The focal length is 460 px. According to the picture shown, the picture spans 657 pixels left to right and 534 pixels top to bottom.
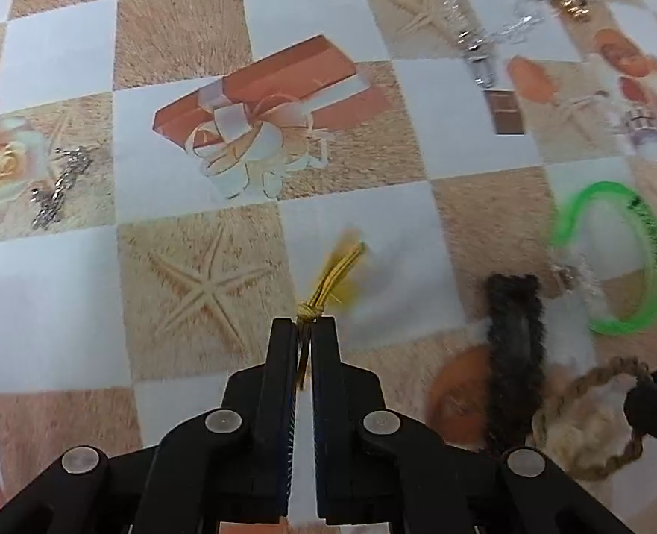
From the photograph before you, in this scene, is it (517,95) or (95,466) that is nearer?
(95,466)

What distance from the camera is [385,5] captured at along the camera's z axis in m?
0.214

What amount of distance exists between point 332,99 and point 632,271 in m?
0.177

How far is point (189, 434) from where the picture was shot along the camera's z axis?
7.0 centimetres

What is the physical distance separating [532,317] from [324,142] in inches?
4.52

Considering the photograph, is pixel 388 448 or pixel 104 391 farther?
pixel 104 391

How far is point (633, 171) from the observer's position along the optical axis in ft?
0.722

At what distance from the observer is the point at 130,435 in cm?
15.3

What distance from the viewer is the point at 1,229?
15.9 centimetres

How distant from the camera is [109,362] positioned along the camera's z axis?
0.516 feet

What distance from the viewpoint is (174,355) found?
0.533 ft

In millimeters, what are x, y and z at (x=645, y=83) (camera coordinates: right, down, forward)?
(218, -116, 240)

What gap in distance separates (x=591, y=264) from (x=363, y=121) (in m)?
0.131

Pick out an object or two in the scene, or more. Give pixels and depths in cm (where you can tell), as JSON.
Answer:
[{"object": "small silver chain", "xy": [62, 184]}, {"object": "worktop", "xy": [180, 16], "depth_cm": 19.3}]

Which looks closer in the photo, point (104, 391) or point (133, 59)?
point (104, 391)

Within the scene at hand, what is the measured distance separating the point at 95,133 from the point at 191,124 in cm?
4.3

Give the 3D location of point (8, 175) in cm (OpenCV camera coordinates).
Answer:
(-14.0, -3.6, 16.3)

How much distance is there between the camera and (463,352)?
180 mm
